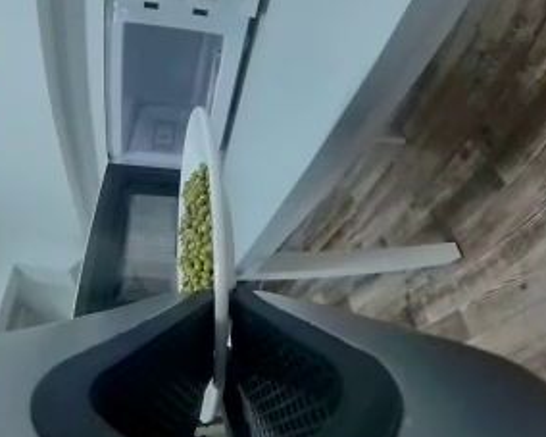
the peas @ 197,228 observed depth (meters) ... 0.14
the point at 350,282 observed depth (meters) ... 1.41
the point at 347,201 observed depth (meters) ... 1.46
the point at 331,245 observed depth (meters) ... 1.59
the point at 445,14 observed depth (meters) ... 0.15
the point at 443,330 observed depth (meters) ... 0.91
